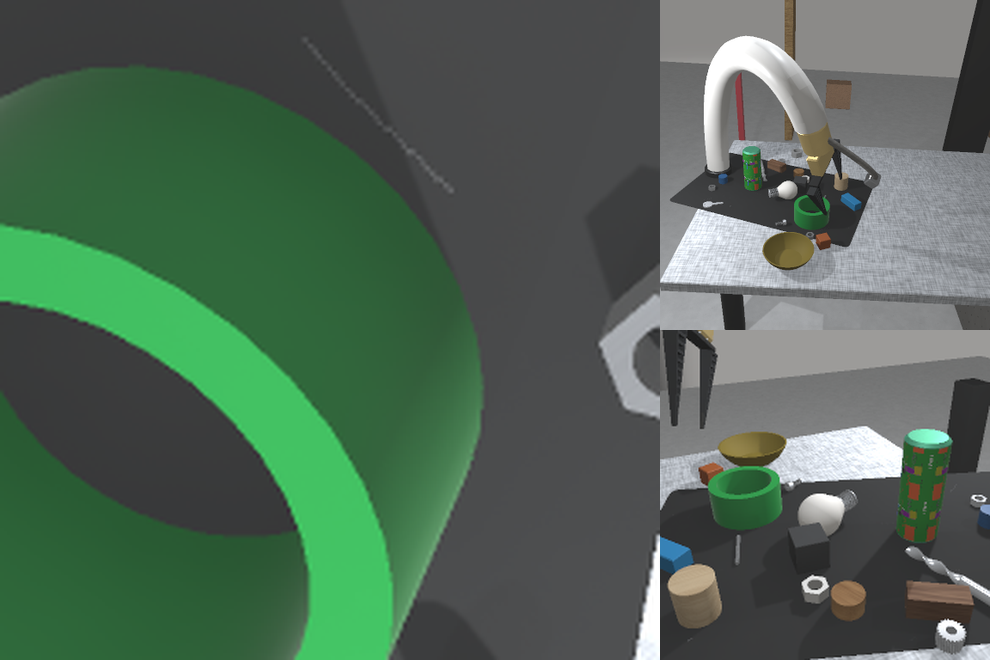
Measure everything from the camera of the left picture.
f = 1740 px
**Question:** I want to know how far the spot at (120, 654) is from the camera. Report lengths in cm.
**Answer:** 27.5 cm.

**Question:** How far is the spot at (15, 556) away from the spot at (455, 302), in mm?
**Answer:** 86 mm.

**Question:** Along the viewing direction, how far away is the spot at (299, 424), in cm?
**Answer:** 21.7 cm.

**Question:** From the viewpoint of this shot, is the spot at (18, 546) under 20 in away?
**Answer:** Yes.

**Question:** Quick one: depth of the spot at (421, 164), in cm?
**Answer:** 24.7 cm.

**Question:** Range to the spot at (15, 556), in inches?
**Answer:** 11.2 in.

